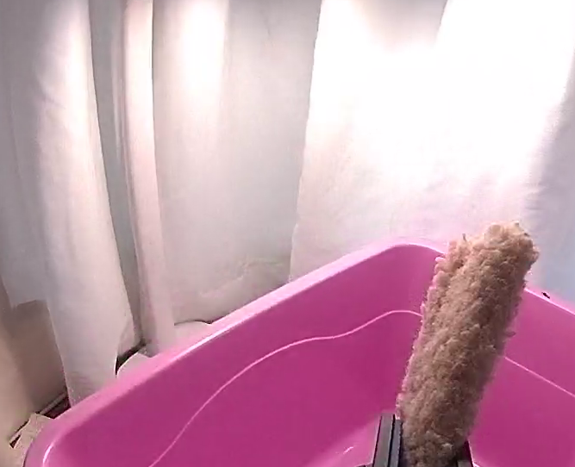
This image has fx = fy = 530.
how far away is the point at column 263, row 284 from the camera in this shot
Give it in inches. The point at column 263, row 284 sits about 24.6 inches away.
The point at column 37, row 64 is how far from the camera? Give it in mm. I'd estimate 340 millimetres.
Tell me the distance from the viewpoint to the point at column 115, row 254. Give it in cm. Approximately 48.6 centimetres.
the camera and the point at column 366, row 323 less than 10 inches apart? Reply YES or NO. NO
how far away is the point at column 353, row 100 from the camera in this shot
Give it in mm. The point at column 353, row 100 sits about 460 millimetres away.
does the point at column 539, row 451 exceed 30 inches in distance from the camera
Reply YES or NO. NO
